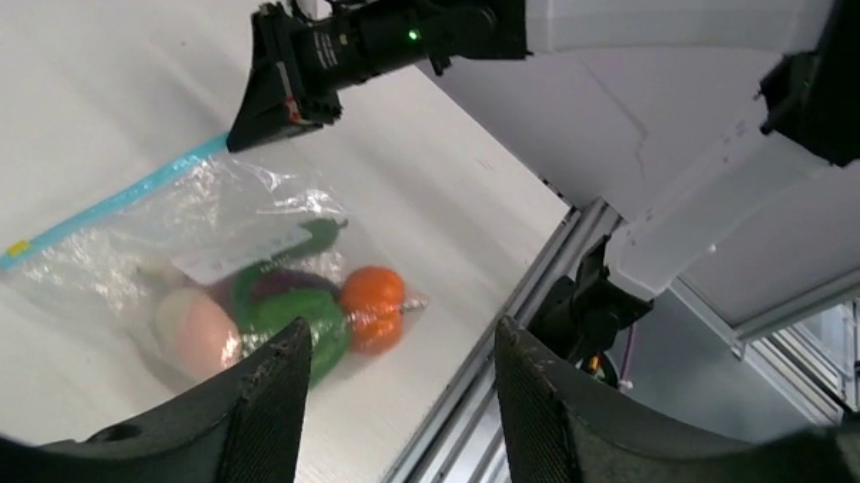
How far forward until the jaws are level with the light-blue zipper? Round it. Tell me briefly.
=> 0.20 metres from the fingertips.
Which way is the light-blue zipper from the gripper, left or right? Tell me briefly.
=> My answer: left.
